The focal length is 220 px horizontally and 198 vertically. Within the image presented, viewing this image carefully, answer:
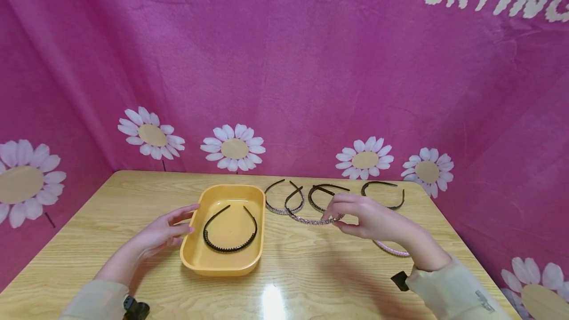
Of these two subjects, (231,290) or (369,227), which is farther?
(231,290)

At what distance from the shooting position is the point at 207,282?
449 millimetres

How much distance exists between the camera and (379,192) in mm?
689

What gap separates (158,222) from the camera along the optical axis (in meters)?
0.450

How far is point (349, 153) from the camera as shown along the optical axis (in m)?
0.667

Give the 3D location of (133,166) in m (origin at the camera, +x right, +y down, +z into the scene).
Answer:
(-0.465, 0.023, 0.700)

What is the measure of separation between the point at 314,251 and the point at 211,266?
23.0cm

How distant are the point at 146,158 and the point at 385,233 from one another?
2.207 ft

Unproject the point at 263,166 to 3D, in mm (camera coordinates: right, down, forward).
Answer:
(-54, 21, 708)

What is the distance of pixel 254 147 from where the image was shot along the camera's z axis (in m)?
0.654

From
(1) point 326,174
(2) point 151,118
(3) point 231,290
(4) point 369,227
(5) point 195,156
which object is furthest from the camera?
(1) point 326,174

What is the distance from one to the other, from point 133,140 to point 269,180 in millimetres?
409

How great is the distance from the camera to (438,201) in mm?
658

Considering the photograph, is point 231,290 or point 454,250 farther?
point 454,250

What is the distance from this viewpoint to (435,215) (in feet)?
2.086

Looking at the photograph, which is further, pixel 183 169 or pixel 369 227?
pixel 183 169

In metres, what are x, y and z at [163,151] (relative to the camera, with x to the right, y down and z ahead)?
(-0.348, -0.028, 0.659)

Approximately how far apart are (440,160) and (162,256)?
2.568 feet

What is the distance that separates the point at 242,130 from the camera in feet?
2.036

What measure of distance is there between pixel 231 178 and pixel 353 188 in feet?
1.272

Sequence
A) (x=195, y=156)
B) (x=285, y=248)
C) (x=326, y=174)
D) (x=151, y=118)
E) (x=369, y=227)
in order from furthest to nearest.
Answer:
1. (x=326, y=174)
2. (x=195, y=156)
3. (x=151, y=118)
4. (x=285, y=248)
5. (x=369, y=227)

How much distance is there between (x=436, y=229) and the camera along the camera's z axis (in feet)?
1.948

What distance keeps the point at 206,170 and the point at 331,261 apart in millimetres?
462
